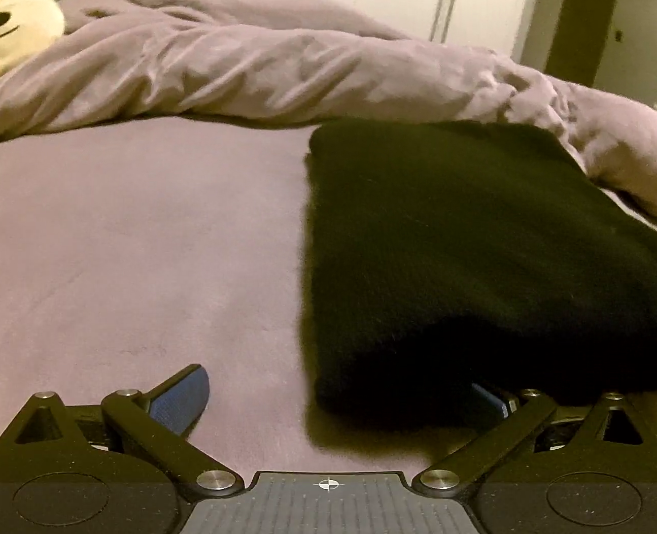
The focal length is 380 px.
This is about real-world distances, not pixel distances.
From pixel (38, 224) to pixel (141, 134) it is 20.6cm.
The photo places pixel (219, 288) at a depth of 20.8cm.
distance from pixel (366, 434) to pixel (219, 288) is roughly 11.5cm
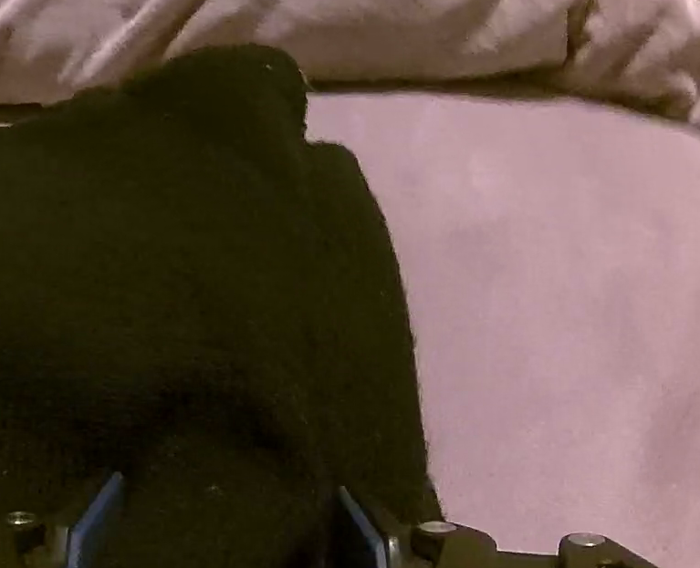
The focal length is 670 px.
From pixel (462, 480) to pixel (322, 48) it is 32.7cm.
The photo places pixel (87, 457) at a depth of 12.6cm.
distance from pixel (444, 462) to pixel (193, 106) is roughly 13.2cm
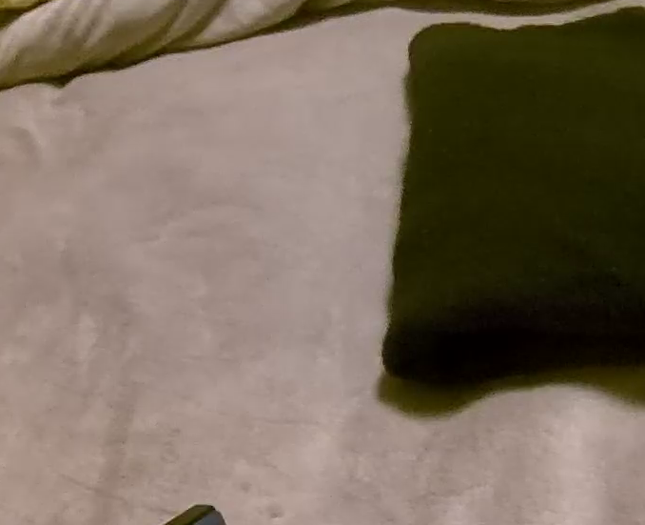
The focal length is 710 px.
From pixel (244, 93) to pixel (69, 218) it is 17.4cm.
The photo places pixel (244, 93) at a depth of 55.6cm.
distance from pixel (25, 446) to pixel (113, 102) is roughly 34.2cm
